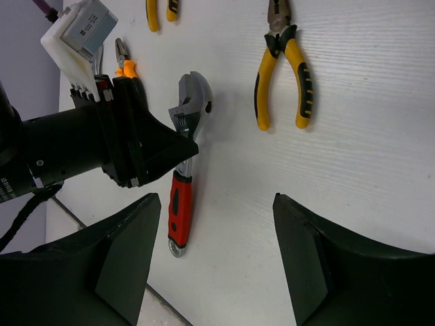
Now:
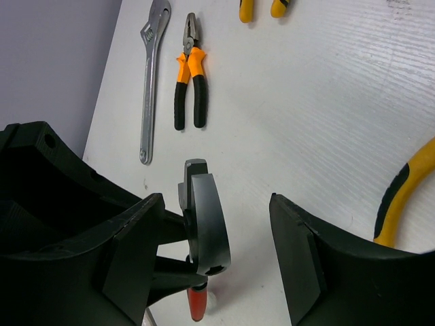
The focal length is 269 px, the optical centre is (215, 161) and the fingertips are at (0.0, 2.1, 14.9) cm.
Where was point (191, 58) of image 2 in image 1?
[125, 68]
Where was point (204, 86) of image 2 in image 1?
[139, 84]
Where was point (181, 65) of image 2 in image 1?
[120, 75]
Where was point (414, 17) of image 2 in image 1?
out of view
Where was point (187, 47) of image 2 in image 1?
[120, 62]
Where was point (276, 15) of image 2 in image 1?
[172, 20]
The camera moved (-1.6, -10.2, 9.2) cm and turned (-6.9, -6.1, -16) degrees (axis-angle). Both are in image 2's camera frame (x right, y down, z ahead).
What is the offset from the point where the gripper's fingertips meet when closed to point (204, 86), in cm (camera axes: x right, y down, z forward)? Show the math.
In image 1: (139, 84)
Lens distortion: small
Corrected for the turn = (139, 84) rotated by (6.9, 6.1, 16) degrees = (195, 35)
Parallax in y = 35 - 86 = -51 px
Pixels from centre = 35 - 161 = -126 px
Depth = (focal length · move down - pixels from centre · move ahead) / parallax = (269 · (-10.2) - (-126) · 9.2) / (-51) = (-2743.8 - (-1159.2)) / (-51) = -1584.6 / (-51) = 31.1 cm
Right of the camera = (x - centre x) · depth / focal length = (204 - 215) · 31.1 / 269 = -1.3 cm
Down from the camera = (y - centre y) · depth / focal length = (86 - 161) · 31.1 / 269 = -8.7 cm
Offset = (right, down, depth) - fingertips = (-1.3, -8.7, 31.1) - (0.0, 2.1, 14.9) = (-1.3, -10.8, 16.2) cm
Between the fingers? no
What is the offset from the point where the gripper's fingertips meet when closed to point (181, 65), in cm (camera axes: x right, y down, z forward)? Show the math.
In image 1: (120, 75)
Lens distortion: small
Corrected for the turn = (120, 75) rotated by (6.9, 6.1, 16) degrees = (179, 21)
Parallax in y = 21 - 65 = -44 px
Pixels from centre = 21 - 161 = -140 px
Depth = (focal length · move down - pixels from centre · move ahead) / parallax = (269 · (-10.2) - (-140) · 9.2) / (-44) = (-2743.8 - (-1288)) / (-44) = -1455.8 / (-44) = 33.1 cm
Right of the camera = (x - centre x) · depth / focal length = (181 - 215) · 33.1 / 269 = -4.2 cm
Down from the camera = (y - centre y) · depth / focal length = (65 - 161) · 33.1 / 269 = -11.8 cm
Offset = (right, down, depth) - fingertips = (-4.2, -11.8, 33.1) - (0.0, 2.1, 14.9) = (-4.2, -13.9, 18.2) cm
Between the fingers? no
